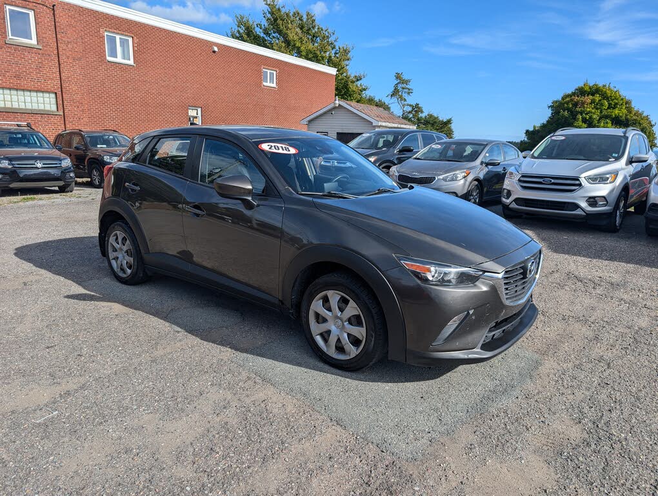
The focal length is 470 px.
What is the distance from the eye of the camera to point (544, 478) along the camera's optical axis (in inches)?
95.1

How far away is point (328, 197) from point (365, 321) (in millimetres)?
1047

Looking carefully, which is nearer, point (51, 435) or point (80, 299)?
point (51, 435)

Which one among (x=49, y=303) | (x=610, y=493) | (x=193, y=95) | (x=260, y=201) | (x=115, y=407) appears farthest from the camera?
(x=193, y=95)

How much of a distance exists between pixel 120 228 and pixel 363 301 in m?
3.10

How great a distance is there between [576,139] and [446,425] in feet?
27.2

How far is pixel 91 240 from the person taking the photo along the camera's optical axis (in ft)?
23.4

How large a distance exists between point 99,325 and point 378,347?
2512mm

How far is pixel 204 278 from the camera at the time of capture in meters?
4.17

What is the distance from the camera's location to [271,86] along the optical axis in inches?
1099

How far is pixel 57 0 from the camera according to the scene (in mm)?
17344

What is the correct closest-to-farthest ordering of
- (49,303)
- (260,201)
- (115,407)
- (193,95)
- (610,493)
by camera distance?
(610,493), (115,407), (260,201), (49,303), (193,95)

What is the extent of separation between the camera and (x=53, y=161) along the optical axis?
1184 cm

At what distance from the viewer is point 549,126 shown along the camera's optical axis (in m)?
43.0

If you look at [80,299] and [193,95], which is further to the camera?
[193,95]

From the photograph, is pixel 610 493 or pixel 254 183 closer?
pixel 610 493

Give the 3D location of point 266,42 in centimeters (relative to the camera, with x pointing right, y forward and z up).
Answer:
(-621, 4666, 2029)

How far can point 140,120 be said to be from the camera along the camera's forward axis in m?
21.3

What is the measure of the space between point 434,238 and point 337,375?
3.86 feet

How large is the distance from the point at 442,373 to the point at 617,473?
121 centimetres

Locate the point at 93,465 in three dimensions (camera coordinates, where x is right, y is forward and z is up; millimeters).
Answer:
(-1204, 2412, -1111)

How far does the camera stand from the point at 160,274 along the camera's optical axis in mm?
4676

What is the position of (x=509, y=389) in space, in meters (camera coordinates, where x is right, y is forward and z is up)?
(1.23, 3.24, -0.97)
